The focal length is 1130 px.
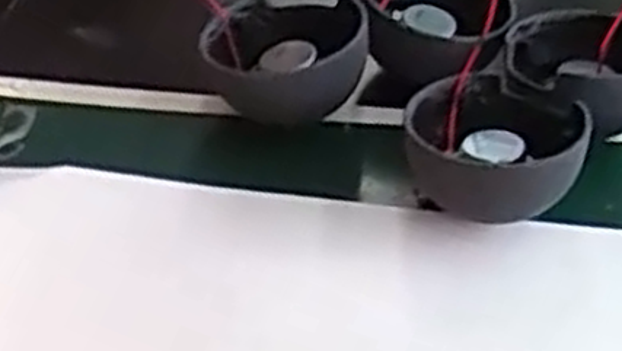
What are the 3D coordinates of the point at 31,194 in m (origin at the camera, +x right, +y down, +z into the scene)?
(-0.096, 0.007, 0.394)

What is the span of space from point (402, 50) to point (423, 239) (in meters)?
0.082

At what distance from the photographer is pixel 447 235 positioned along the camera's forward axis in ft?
1.266

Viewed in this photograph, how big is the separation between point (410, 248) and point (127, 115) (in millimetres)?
126

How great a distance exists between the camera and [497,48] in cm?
43.1

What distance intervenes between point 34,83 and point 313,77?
0.117 meters

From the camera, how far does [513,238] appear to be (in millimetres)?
384

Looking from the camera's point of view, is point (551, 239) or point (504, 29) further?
point (504, 29)

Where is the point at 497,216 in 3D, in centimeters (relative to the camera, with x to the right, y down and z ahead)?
(6.3, 1.4, 38.0)

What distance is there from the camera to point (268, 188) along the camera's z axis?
39.7 centimetres

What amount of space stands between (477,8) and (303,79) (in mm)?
92

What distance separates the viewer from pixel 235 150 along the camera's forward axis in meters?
0.418

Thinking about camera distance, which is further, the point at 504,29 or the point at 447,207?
the point at 504,29

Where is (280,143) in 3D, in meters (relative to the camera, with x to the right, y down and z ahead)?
(-0.011, -0.012, 0.421)

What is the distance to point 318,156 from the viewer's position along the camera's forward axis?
0.422 meters

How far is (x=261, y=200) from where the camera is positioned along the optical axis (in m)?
0.395

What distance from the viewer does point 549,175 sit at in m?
0.361

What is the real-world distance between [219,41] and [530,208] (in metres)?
0.139

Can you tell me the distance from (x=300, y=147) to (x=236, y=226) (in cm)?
4.8

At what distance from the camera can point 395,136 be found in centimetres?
43.5
